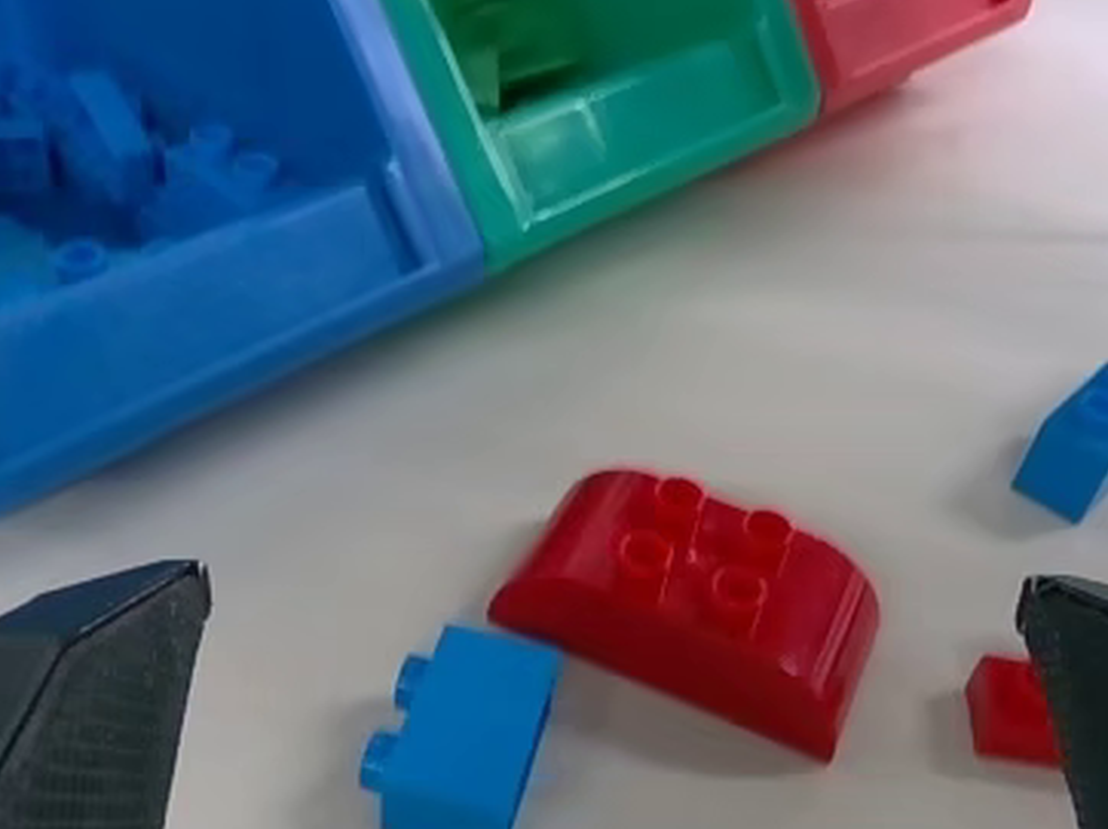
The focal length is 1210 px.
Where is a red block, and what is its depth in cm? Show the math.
Pixel: (699, 598)
Endpoints: (545, 529), (864, 663)
Apparent span = sqrt((864 - 545)^2 + (663 - 529)^2) = 346 px
Real span: about 5.9 cm
Depth = focal length * real span / apparent span = 1210 * 5.9 / 346 = 20.6 cm
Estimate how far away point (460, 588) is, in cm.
22.1
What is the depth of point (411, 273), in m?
0.23
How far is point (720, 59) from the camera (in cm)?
29.5
